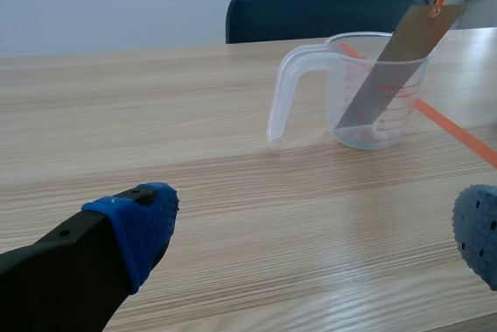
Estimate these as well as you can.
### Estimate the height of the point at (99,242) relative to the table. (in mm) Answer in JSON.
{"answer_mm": 108}

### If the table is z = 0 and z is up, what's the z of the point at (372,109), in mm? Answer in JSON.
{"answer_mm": 46}

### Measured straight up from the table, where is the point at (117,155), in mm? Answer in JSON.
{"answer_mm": 0}

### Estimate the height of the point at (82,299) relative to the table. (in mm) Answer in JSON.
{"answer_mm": 103}

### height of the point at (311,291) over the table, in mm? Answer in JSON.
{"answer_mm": 0}

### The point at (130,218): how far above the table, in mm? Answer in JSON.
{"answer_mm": 106}

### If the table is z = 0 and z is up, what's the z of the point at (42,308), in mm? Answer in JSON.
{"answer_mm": 111}

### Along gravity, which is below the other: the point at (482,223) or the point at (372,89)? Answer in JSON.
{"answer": "point at (372,89)"}

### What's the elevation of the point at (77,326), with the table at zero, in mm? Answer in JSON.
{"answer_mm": 100}

